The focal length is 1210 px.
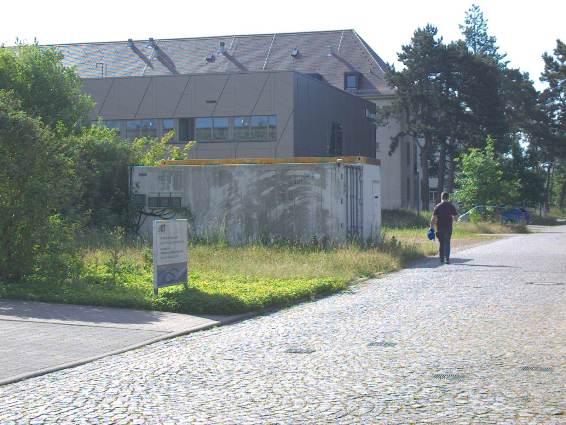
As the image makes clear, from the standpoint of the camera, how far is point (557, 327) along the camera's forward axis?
598 inches

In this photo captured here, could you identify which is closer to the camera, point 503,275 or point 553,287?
point 553,287

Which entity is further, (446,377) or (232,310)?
(232,310)

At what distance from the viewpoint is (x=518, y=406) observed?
9120mm

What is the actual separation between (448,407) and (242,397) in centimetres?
160

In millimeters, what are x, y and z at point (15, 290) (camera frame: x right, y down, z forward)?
(-3930, 1146, 17753)

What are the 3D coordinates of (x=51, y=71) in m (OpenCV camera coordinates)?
(-7.23, -4.36, 37.73)

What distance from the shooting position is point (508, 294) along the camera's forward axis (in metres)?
20.7

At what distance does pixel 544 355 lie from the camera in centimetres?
1222

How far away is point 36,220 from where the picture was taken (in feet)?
65.9

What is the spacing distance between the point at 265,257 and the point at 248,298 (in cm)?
1053

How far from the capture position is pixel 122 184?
34.4 metres

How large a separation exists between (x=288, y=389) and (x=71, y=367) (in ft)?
8.24

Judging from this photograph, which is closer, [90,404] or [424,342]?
[90,404]

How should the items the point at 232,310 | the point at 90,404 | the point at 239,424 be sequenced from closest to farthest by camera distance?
the point at 239,424, the point at 90,404, the point at 232,310

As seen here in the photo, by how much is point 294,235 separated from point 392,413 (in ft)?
74.3

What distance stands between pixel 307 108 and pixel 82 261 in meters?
57.3

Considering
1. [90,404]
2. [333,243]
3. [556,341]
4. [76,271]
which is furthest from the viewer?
[333,243]

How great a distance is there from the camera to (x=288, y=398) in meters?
9.23

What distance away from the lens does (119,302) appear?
56.8 ft

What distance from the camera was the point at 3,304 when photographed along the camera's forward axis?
53.8 ft

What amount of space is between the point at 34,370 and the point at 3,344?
1.91 m

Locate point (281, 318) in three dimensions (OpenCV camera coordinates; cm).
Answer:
(-3, 144, 1665)
